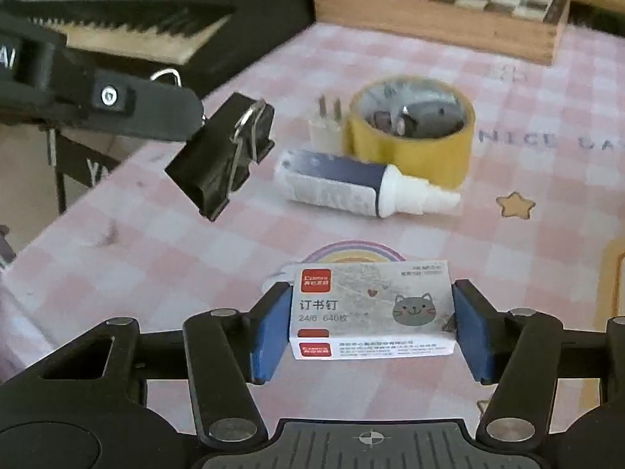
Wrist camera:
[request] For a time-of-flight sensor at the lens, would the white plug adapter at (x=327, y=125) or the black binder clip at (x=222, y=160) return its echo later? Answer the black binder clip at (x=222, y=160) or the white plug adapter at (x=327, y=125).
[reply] the white plug adapter
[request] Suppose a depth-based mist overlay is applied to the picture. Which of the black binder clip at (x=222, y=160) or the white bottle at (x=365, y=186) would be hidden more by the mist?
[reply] the white bottle
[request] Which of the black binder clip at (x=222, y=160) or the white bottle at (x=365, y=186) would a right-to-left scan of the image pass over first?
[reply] the white bottle
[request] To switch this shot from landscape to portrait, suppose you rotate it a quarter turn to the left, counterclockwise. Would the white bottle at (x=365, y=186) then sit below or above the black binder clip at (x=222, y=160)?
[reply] above
